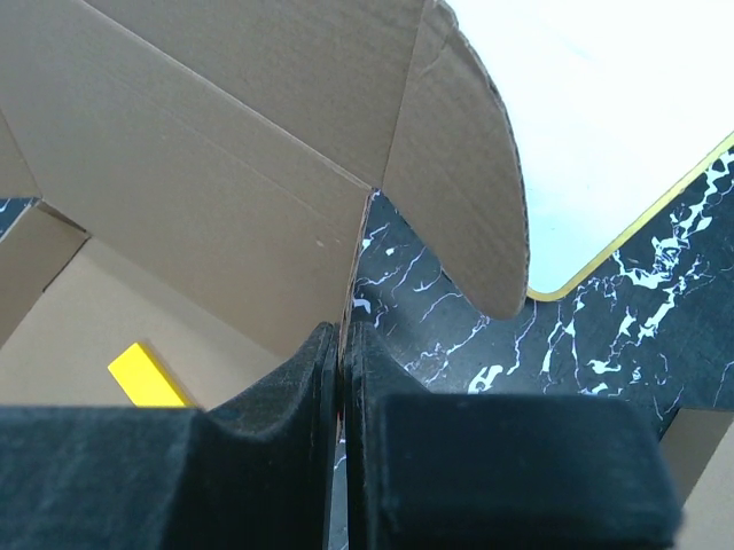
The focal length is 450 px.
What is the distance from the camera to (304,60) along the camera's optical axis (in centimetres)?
11.4

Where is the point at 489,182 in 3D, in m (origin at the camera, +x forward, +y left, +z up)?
(0.103, -0.028, 0.022)

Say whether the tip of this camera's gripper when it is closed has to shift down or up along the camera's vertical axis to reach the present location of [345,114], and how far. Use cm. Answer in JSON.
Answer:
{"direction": "up", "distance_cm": 6.0}

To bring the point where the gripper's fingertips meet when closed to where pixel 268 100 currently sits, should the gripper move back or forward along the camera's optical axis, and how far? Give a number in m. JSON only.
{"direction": "back", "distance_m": 0.018}

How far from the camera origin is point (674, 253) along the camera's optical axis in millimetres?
350

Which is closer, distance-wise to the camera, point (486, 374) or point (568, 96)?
point (568, 96)

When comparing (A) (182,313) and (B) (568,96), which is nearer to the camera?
(B) (568,96)

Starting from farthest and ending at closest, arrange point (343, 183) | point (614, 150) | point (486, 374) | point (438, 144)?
point (486, 374), point (614, 150), point (343, 183), point (438, 144)

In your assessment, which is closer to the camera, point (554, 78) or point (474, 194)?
point (474, 194)

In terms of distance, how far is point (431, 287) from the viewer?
355 mm

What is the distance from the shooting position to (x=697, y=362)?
1.087 feet

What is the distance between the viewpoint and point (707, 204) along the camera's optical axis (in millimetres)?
357

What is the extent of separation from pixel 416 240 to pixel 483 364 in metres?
0.110

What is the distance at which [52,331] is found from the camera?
361 millimetres

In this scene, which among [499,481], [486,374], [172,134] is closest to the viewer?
[499,481]

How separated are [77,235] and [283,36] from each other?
1.102 ft

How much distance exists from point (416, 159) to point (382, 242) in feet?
0.830

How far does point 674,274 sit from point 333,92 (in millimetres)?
341

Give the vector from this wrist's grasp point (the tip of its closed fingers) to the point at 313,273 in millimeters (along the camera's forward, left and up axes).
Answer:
(39, 14, 19)

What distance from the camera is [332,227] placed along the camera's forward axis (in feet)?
0.514

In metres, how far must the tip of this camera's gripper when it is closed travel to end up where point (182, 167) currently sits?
0.104

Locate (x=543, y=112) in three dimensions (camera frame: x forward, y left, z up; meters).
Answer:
(0.296, -0.115, 0.110)

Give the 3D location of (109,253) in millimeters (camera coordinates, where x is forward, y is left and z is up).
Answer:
(374, 216, 21)

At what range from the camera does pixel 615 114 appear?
28.2 centimetres

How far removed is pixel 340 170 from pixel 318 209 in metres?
0.023

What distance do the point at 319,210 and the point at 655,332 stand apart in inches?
11.97

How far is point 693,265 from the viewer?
13.67 inches
